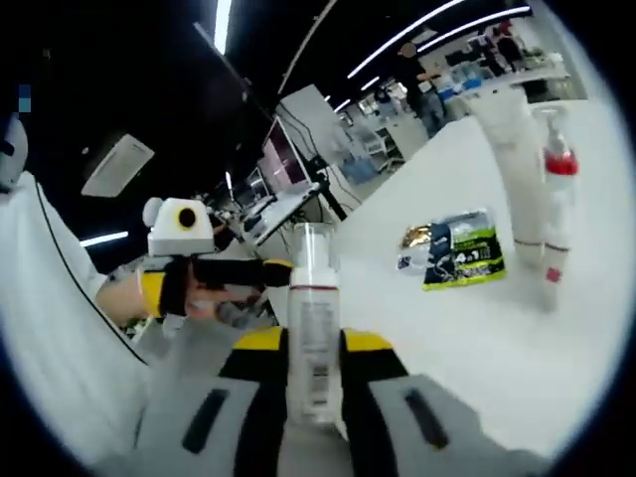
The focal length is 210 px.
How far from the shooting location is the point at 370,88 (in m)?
4.021

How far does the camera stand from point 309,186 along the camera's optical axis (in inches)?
24.67

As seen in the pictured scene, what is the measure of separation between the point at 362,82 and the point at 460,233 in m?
5.432

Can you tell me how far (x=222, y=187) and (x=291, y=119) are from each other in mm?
2209

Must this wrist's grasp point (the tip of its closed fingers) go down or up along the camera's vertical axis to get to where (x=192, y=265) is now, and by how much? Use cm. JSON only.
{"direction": "up", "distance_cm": 2.4}

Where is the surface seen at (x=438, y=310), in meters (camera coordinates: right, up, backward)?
(0.144, -0.086, -0.203)

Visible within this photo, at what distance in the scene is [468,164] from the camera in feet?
1.314

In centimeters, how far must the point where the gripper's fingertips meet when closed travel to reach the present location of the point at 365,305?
18.6

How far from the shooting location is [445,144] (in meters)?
0.606

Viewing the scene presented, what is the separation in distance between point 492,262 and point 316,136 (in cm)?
472.5

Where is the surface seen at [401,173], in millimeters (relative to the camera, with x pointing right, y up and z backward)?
(297, 221, -655)

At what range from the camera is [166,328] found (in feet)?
1.918

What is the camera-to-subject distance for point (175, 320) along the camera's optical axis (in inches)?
24.85

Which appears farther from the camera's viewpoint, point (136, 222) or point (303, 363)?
point (136, 222)

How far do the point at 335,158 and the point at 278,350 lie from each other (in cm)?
468.0

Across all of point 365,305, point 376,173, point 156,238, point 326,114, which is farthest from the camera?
point 326,114

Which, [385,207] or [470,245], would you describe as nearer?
[470,245]

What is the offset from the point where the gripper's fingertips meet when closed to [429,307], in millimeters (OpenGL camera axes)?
(127, -30, -89)

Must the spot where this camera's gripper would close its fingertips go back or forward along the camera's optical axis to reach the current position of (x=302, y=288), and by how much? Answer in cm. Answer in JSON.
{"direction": "back", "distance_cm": 1.8}

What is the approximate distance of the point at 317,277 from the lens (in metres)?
0.112

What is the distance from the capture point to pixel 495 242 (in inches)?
7.97

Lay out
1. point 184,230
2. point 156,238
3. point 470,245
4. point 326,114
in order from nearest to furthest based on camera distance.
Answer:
point 156,238 → point 184,230 → point 470,245 → point 326,114

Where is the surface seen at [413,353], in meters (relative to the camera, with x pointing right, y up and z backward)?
(0.106, -0.125, -0.182)

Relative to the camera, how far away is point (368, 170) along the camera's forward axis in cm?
340.6

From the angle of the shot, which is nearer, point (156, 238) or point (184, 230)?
point (156, 238)

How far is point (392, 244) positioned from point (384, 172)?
3.304 meters
